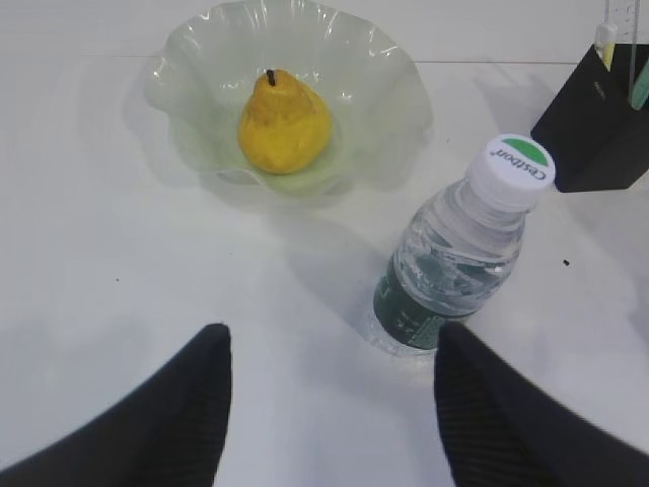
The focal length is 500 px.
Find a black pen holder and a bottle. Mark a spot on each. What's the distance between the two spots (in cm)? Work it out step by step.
Black pen holder: at (595, 137), depth ~ 39.4 cm
Bottle: at (456, 254), depth ~ 24.2 cm
Offset across the image ~ 17.0 cm
Depth offset = 39.4 - 24.2 = 15.2 cm
Straight-line distance = sqrt(offset across the image**2 + depth offset**2) = sqrt(17.0**2 + 15.2**2) = 22.8 cm
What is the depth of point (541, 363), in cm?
35.4
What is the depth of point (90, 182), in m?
0.38
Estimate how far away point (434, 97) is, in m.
0.49
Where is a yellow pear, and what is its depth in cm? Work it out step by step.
Position in the image: (285, 129)
Edge pixels: (255, 164), (308, 88)
Size in pixels = sqrt((308 - 255)**2 + (164 - 88)**2) = 93 px
True size ~ 7.0 cm
Depth = focal length * true size / size in pixels = 500 * 7.0 / 93 = 37.6 cm
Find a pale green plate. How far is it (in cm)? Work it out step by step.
Position in the image: (215, 56)
Edge pixels: (159, 59), (423, 132)
Size in pixels = sqrt((423 - 159)**2 + (132 - 59)**2) = 274 px
True size ~ 21.3 cm
Depth = focal length * true size / size in pixels = 500 * 21.3 / 274 = 38.9 cm
